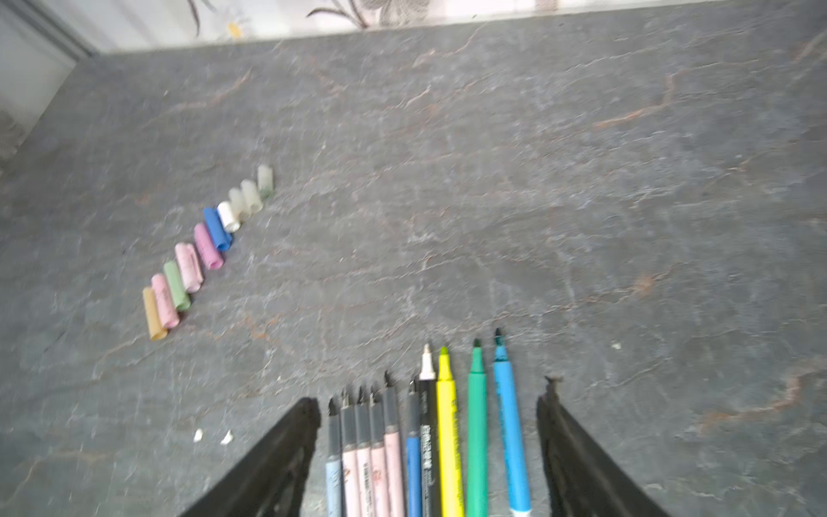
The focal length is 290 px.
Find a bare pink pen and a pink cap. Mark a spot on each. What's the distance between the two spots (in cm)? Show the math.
Bare pink pen: at (377, 418), depth ≈ 24.2 cm
Pink cap: at (168, 315), depth ≈ 30.0 cm
Gap across the image ≈ 23.4 cm
Depth gap = 30.0 - 24.2 = 5.8 cm
Straight-line distance = sqrt(gap across the image^2 + depth gap^2) = sqrt(23.4^2 + 5.8^2) = 24.1 cm
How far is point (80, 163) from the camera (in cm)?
42.2
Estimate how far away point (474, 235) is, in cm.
29.5
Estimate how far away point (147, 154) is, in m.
0.41
